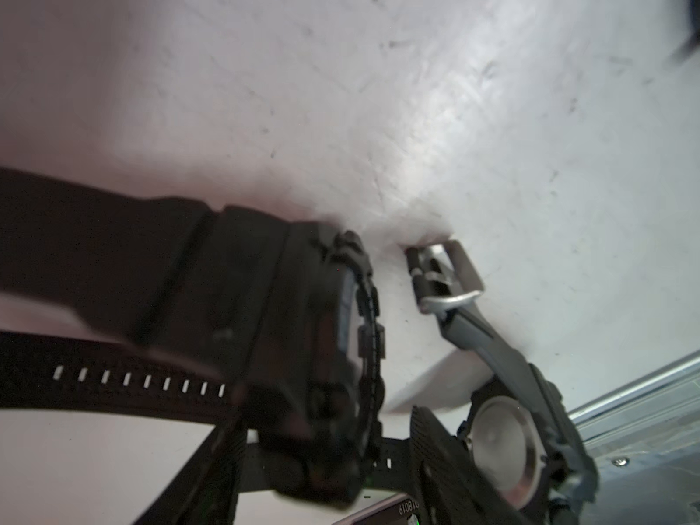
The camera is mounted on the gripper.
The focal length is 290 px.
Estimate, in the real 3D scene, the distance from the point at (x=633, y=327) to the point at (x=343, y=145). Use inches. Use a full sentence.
The distance from the point at (x=633, y=327) to the point at (x=343, y=145) is 5.4 in.

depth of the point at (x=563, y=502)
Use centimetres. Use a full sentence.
Along the camera's viewing axis, the point at (x=563, y=502) is 10.4 cm out.

